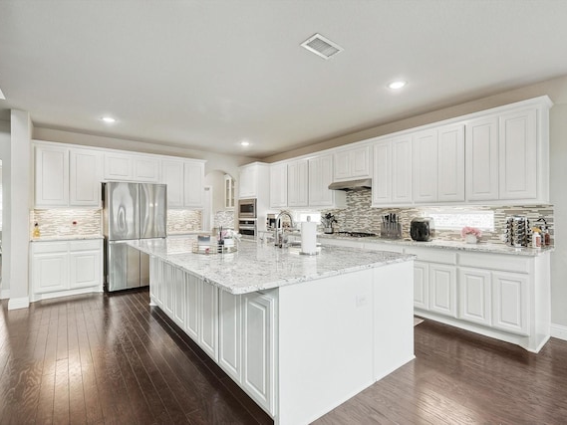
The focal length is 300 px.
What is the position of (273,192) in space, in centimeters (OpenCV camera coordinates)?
(-22, -44, 662)

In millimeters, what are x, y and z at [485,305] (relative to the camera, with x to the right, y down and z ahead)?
(2072, 950, 3119)

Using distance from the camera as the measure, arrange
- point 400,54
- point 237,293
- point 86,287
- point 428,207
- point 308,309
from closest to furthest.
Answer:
point 237,293 < point 308,309 < point 400,54 < point 428,207 < point 86,287

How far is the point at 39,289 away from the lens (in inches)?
174

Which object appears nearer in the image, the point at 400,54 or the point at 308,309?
the point at 308,309

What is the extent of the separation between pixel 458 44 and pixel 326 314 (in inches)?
95.4

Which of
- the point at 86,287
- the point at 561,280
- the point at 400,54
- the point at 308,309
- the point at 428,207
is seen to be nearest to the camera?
the point at 308,309

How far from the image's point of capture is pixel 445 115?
4.06 metres

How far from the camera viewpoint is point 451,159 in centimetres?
368

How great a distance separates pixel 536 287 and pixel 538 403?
3.82ft

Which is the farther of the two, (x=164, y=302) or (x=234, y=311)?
(x=164, y=302)

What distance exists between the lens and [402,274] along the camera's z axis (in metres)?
2.62

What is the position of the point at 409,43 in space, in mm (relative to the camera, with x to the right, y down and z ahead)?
(1034, -1396, 2503)

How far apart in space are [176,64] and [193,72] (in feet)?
0.64

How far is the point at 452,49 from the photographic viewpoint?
259 centimetres

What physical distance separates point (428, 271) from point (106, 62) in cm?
404

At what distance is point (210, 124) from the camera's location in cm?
472

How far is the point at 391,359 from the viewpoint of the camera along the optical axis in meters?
2.50

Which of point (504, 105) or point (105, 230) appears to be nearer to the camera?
point (504, 105)

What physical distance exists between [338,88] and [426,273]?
2.39 meters

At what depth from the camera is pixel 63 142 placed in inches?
199

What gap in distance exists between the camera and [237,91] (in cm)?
346

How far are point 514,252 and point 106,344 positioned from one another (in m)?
4.04
